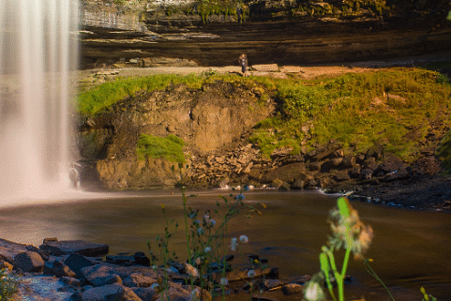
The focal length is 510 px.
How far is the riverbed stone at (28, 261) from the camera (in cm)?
637.5
